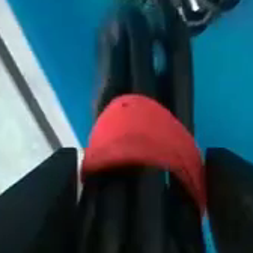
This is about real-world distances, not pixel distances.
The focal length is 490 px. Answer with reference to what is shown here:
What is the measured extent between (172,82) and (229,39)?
0.429ft

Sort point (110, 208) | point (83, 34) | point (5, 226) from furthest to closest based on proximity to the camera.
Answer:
point (83, 34) → point (110, 208) → point (5, 226)

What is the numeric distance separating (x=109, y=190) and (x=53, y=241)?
0.061ft

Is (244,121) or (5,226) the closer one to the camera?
(5,226)

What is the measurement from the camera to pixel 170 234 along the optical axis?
9.1 cm

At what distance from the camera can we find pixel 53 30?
0.231 m

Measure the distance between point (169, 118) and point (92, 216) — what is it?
25 mm

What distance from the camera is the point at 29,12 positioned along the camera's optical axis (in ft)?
0.738

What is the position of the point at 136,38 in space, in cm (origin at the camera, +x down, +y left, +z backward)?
(-2.1, -0.2, -11.6)

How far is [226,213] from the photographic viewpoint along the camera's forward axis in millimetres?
94

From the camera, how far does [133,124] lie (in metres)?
0.097

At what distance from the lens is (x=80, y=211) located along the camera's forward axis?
9.4cm

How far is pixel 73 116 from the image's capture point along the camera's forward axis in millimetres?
239

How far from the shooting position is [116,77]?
0.112 meters

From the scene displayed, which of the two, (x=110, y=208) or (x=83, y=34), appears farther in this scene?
(x=83, y=34)

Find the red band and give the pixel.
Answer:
[143,130]

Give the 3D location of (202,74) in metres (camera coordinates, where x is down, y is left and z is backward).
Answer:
(-0.027, -0.039, -0.253)

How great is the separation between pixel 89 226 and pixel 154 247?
0.012 metres
